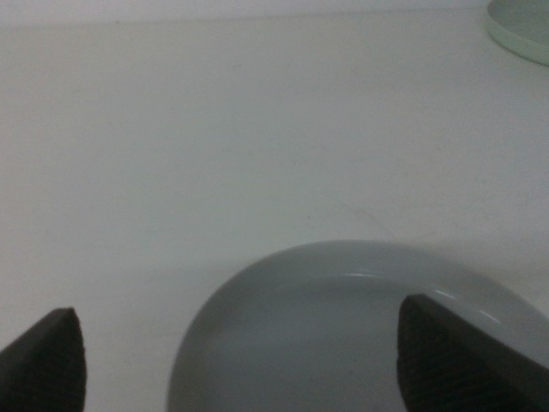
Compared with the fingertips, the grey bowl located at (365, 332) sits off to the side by 6 cm right.
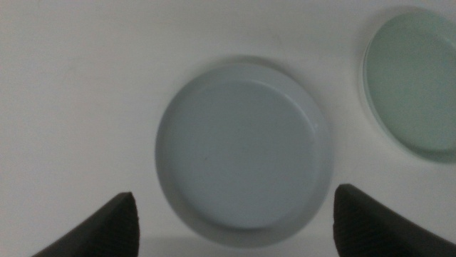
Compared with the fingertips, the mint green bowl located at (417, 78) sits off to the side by 22 cm right.
